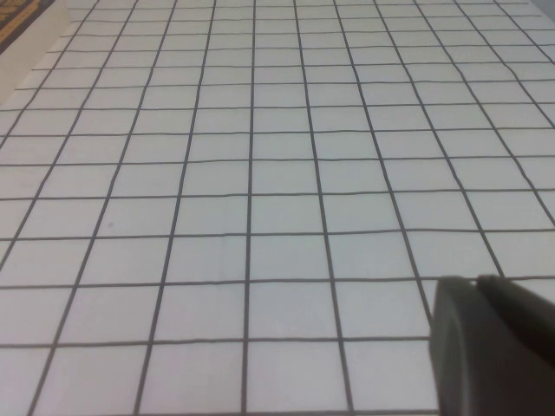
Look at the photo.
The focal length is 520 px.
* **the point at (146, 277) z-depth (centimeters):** 30
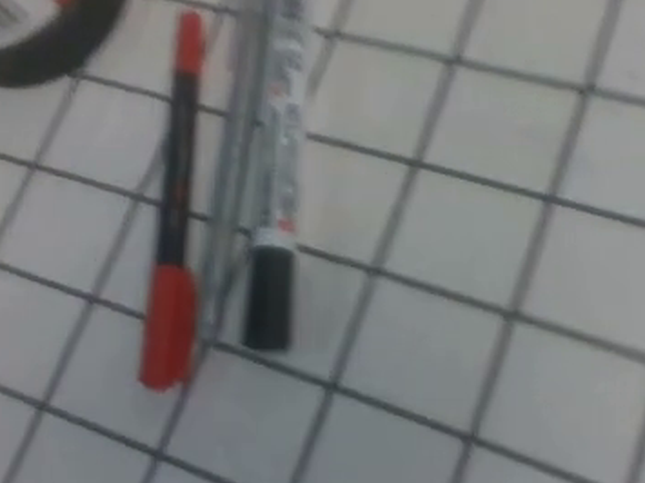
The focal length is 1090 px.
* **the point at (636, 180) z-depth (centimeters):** 34
